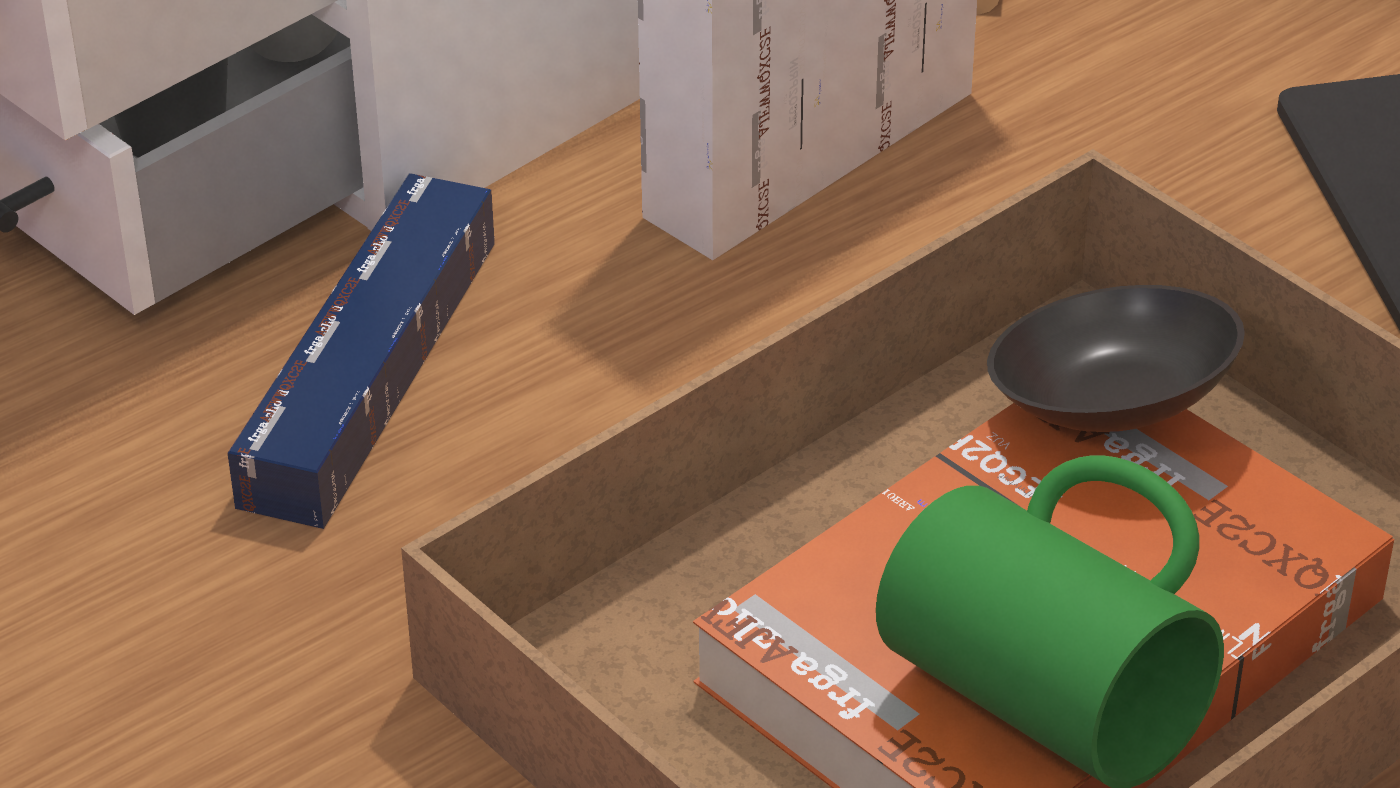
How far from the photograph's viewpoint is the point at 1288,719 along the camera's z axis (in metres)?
1.208

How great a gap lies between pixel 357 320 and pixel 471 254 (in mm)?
87

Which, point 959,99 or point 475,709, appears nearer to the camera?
point 475,709

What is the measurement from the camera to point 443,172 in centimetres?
155.3

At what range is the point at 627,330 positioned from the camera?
1498mm

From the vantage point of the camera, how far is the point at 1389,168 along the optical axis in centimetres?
156.9

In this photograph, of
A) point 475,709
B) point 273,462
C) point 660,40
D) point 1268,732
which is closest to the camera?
point 1268,732

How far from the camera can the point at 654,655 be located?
133.5 cm

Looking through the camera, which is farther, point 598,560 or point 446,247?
point 446,247

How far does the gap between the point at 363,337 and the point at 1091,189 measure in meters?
0.343

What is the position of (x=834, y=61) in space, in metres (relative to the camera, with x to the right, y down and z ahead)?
(0.064, -0.159, 1.532)

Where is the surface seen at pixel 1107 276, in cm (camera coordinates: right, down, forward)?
(19.1, -5.5, 150.3)

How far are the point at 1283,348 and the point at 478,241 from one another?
38.1 centimetres

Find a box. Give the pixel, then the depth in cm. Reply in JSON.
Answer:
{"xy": [361, 352], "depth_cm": 143.4}

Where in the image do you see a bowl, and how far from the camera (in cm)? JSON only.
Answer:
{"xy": [1116, 356], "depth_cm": 141.4}

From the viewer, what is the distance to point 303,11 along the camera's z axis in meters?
1.467

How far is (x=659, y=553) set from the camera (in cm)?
138.1

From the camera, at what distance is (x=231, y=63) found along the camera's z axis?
64.13 inches

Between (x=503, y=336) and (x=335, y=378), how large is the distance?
0.104 metres
